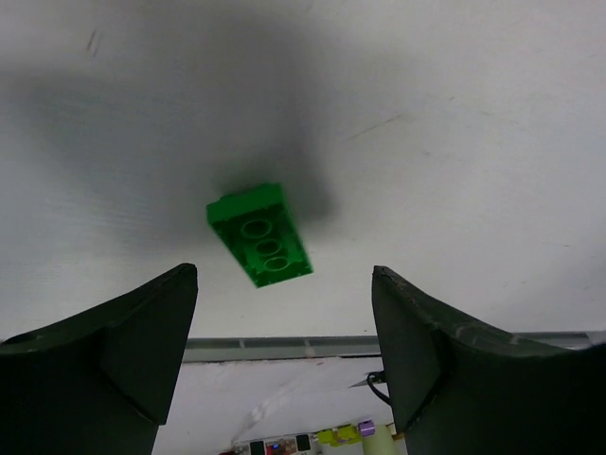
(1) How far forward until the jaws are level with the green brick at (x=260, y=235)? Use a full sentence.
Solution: The forward offset of the green brick at (x=260, y=235) from the gripper's fingertips along the tool axis is 1.8 cm.
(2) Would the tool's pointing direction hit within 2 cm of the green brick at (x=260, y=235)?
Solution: yes
